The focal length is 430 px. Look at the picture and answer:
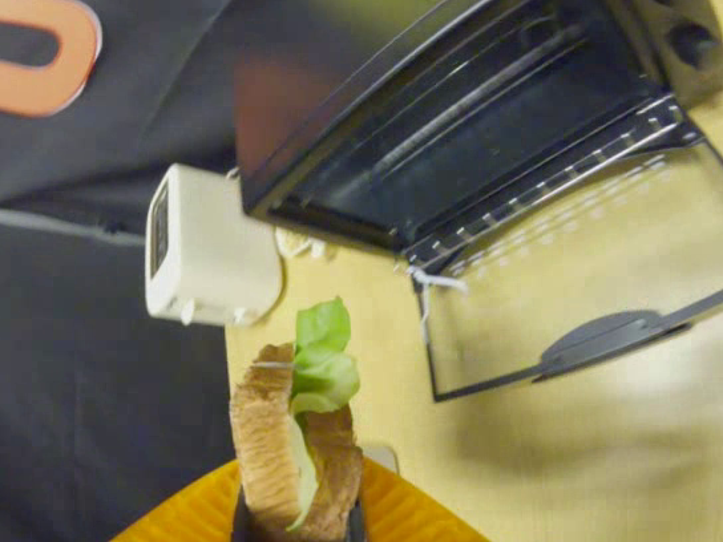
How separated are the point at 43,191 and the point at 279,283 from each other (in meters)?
0.561

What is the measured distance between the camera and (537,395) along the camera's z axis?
0.302 metres

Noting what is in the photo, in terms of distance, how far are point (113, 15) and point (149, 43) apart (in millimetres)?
85

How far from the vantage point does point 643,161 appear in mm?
260

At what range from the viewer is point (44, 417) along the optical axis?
60.4cm

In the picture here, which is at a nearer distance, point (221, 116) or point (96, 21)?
point (96, 21)

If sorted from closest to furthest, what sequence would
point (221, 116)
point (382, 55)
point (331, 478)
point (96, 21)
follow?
point (331, 478) → point (382, 55) → point (96, 21) → point (221, 116)

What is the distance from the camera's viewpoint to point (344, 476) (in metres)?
0.106

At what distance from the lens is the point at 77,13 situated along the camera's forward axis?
41.3 centimetres

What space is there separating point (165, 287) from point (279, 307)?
161mm

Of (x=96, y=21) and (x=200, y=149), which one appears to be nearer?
(x=96, y=21)

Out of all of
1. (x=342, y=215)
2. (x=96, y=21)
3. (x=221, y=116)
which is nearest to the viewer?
(x=342, y=215)

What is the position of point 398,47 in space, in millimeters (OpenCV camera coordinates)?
(24, -136, 197)

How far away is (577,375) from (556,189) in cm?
15.8

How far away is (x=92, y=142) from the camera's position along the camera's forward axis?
618 mm

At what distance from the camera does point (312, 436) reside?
0.375 feet

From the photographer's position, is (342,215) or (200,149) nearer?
(342,215)

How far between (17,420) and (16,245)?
411mm

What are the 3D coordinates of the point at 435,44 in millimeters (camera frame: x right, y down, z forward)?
(41, -129, 183)

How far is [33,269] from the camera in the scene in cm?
67.7

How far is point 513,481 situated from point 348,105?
33.2 centimetres

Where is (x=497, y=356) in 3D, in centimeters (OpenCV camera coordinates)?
(11.3, 7.8, 33.2)

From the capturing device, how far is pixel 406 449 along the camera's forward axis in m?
0.376
